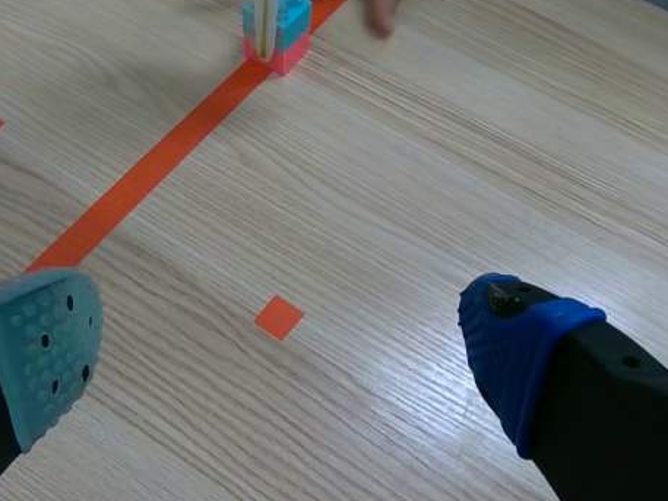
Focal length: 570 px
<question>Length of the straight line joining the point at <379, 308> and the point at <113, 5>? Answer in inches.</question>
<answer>11.5 in</answer>
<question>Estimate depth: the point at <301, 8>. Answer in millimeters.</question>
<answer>377 mm</answer>
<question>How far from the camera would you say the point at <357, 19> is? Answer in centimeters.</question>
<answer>43.2 cm</answer>
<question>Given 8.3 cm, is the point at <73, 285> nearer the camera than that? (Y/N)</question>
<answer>N</answer>
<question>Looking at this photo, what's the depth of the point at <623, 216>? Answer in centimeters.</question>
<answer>36.8 cm</answer>
